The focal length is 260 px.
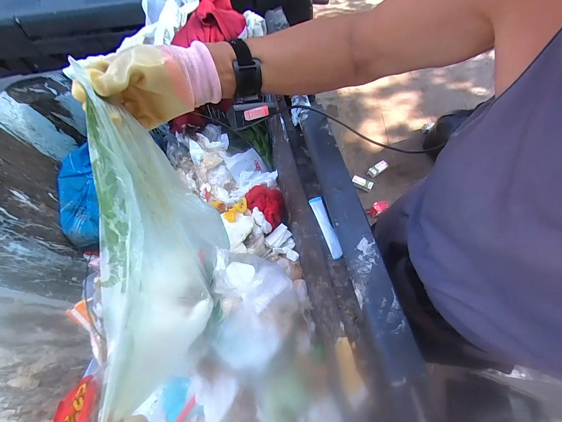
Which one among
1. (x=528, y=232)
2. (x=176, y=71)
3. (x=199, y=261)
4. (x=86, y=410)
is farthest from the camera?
(x=86, y=410)

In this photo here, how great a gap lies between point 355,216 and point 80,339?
77.1 cm

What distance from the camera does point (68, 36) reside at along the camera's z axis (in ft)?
2.513

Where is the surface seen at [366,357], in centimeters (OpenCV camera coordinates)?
(12.1, 20.8, 37.4)

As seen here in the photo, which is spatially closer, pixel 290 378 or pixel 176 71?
pixel 176 71

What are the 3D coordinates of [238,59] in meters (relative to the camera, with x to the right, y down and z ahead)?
(-0.055, -0.194, 0.337)

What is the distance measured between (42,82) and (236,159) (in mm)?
525

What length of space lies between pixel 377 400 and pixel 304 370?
19.6 centimetres

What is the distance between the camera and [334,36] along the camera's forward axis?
35.8cm

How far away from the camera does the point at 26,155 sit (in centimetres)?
68.1

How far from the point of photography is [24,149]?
0.682 meters

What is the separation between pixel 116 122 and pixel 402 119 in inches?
75.28

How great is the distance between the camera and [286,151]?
0.573 m

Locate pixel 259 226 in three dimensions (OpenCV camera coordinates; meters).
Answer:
(-0.054, 0.040, 0.659)

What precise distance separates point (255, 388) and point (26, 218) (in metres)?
0.654

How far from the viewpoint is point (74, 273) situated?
0.716 m

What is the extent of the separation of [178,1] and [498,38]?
2.499 feet

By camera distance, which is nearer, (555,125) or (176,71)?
(555,125)

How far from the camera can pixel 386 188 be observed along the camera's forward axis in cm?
151.9

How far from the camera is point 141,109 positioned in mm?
351

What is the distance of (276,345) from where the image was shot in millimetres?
434

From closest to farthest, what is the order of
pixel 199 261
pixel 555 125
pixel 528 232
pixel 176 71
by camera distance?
pixel 555 125 → pixel 528 232 → pixel 176 71 → pixel 199 261

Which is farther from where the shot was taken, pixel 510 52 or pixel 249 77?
pixel 249 77
